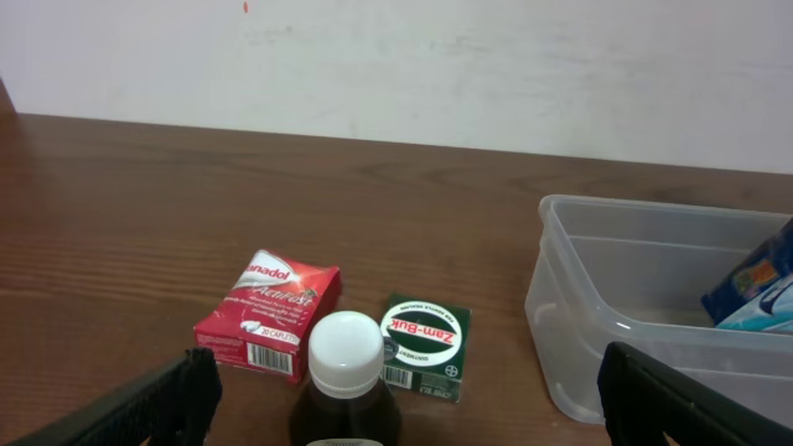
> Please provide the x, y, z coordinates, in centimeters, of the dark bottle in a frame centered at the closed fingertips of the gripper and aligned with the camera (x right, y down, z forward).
[-2.1, 4.4, 6.9]
